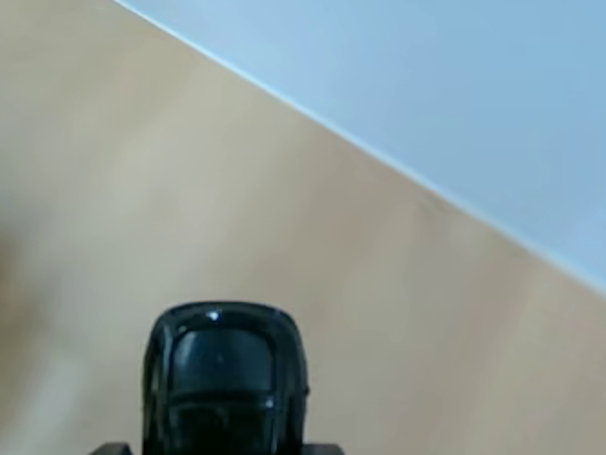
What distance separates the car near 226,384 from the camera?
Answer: 0.108 m.
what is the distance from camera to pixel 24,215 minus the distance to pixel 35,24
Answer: -0.050 m.
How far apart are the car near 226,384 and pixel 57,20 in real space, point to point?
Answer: 0.309 m.
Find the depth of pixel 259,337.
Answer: 0.110 m.
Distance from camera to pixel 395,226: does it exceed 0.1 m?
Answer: Yes.
